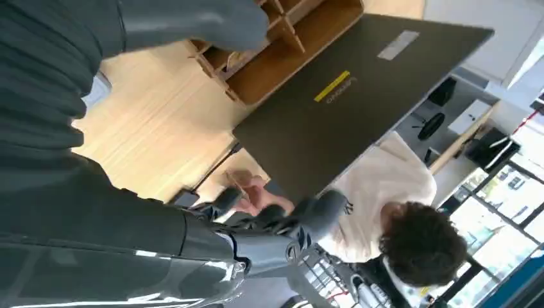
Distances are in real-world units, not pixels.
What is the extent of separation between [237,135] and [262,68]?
0.643 feet

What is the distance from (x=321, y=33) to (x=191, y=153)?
317 mm

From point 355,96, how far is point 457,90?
10.157ft

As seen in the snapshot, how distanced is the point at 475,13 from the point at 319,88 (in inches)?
17.39

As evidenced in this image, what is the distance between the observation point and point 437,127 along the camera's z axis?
9.480ft

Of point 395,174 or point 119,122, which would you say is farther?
point 395,174

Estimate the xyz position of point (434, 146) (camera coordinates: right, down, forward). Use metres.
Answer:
(1.654, -0.097, 2.816)

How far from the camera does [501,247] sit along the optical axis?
5120mm

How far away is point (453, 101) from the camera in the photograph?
2.906 m

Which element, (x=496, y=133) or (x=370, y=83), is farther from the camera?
(x=496, y=133)

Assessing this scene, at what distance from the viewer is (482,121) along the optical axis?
267.0 cm

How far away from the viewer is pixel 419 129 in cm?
295.7

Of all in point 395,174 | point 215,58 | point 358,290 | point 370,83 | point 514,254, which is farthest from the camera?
point 514,254

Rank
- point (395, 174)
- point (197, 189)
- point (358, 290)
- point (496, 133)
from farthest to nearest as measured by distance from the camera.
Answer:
point (496, 133)
point (358, 290)
point (395, 174)
point (197, 189)

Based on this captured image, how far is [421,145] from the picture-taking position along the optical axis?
286.5cm

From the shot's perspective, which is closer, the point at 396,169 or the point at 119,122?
the point at 119,122

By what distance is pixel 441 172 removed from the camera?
9.621 ft

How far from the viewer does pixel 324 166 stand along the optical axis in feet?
1.237

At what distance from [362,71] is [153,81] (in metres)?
0.321

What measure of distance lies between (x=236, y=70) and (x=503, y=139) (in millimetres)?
3452

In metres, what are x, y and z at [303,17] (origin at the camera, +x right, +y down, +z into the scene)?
(0.043, -0.191, 0.379)

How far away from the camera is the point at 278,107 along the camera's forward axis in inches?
20.21

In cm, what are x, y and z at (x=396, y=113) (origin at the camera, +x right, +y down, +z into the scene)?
(16.5, -5.7, 36.7)
